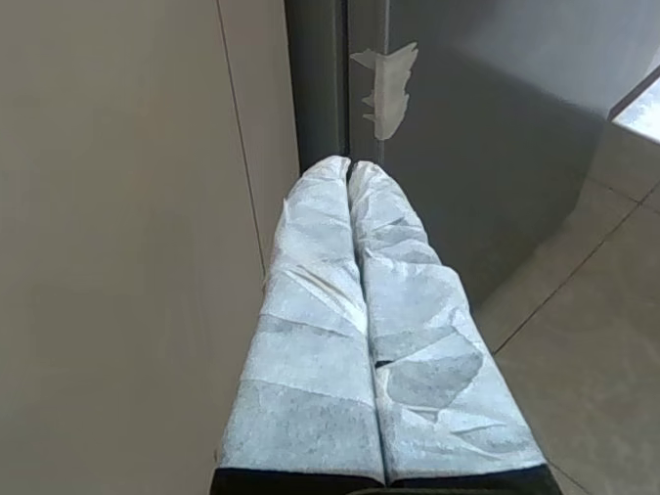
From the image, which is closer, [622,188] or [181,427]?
[181,427]

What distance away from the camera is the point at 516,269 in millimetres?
1353

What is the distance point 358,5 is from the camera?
1.894 feet

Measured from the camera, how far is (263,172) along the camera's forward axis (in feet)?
2.410

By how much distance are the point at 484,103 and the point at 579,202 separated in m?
0.731

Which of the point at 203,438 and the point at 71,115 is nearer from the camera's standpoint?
the point at 71,115

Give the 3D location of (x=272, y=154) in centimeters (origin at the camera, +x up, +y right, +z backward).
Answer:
(10.9, -6.7, -73.0)

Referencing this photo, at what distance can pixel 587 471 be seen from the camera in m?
1.103

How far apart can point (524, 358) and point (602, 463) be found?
219 millimetres

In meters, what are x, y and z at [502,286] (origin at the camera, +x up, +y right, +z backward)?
(-0.077, 0.353, -1.339)

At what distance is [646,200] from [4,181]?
53.11 inches

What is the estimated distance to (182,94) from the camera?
22.72 inches

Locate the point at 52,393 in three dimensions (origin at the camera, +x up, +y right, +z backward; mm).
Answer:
(-156, -296, -669)

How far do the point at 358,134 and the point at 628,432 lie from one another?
0.788 meters

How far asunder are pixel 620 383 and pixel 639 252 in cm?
31.3

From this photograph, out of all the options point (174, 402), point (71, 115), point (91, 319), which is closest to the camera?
point (71, 115)

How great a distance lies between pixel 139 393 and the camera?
78.8 cm

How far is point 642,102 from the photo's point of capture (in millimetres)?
1612

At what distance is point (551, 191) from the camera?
1250 millimetres

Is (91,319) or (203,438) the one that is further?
(203,438)

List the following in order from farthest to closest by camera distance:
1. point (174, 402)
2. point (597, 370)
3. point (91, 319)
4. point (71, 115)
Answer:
1. point (597, 370)
2. point (174, 402)
3. point (91, 319)
4. point (71, 115)

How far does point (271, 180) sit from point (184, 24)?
254 mm

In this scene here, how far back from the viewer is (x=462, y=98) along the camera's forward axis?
0.761 metres
